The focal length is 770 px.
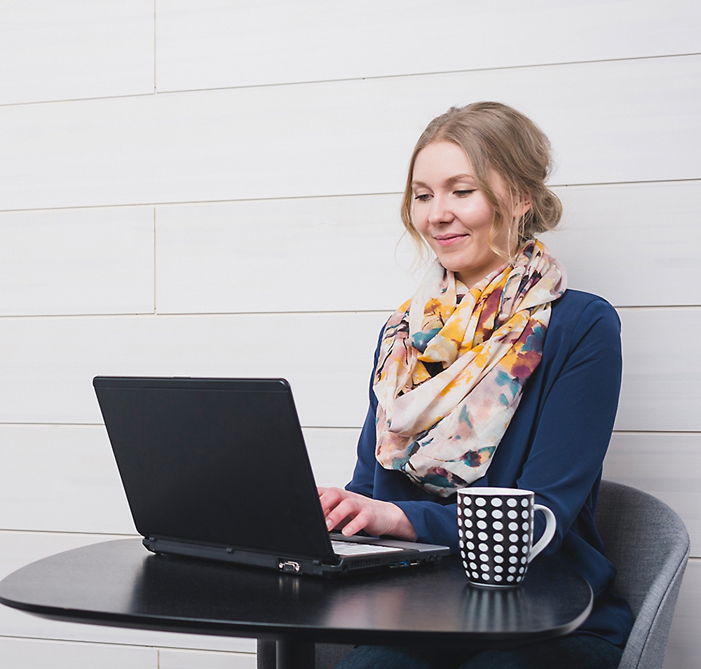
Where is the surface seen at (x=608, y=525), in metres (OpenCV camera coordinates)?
(0.48, 0.36, 1.44)

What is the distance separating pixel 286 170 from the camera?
1976mm

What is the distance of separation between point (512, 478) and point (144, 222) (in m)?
1.25

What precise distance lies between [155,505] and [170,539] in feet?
0.18

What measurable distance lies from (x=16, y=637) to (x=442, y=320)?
1.55 metres

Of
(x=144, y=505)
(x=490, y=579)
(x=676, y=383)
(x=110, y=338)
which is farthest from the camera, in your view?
(x=110, y=338)

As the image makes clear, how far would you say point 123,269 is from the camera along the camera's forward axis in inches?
81.6

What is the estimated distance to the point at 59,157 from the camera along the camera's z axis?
2117 mm

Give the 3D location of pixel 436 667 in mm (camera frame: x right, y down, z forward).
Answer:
(129, 503, 1153)

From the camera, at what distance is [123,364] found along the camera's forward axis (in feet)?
6.80

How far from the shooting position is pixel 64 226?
2.11 meters

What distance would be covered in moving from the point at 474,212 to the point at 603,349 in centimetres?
36

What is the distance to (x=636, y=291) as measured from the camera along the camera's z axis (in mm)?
1783

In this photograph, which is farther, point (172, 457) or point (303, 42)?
point (303, 42)

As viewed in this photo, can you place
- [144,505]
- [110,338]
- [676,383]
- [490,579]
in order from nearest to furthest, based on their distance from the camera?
[490,579] < [144,505] < [676,383] < [110,338]

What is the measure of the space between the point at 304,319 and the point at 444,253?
563 millimetres

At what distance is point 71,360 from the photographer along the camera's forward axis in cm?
211

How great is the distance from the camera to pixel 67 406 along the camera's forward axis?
2.11 meters

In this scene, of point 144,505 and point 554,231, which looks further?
point 554,231

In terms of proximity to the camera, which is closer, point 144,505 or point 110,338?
point 144,505

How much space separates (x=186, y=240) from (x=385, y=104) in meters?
0.63

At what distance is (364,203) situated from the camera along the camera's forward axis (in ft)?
6.35

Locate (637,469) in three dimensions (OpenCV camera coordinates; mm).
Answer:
(671, 316, 1791)
